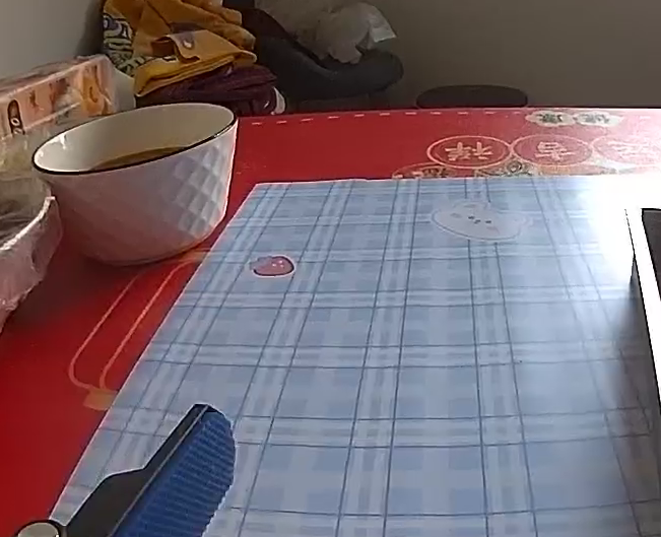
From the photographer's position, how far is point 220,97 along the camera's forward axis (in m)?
0.821

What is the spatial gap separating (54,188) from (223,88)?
50.9cm

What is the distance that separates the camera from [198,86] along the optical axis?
811 mm

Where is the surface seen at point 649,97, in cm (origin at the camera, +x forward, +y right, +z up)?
(123.5, 70.5, 38.5)

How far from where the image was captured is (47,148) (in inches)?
16.35

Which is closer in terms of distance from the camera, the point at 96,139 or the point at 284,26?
the point at 96,139

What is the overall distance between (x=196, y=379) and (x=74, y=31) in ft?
2.629

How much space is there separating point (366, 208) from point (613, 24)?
105.8 centimetres

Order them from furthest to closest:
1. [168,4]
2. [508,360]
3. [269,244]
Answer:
1. [168,4]
2. [269,244]
3. [508,360]

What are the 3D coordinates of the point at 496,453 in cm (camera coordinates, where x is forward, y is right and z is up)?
(22.5, 6.0, -7.1)

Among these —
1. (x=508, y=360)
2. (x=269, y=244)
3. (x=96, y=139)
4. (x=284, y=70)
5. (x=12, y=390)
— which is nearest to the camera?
(x=508, y=360)

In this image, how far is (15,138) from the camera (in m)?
0.593

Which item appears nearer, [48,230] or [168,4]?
[48,230]

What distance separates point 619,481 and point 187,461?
0.166 meters

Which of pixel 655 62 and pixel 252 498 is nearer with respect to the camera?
pixel 252 498

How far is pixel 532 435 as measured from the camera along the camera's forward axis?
23.0 centimetres

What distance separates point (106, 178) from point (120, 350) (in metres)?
0.101

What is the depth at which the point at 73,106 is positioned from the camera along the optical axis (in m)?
0.676

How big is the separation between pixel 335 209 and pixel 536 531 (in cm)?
29.2

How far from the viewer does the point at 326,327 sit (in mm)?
317

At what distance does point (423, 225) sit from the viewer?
40.5 cm

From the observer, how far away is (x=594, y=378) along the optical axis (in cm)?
25.2

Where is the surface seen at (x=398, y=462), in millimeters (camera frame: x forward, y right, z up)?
(229, 23, -74)
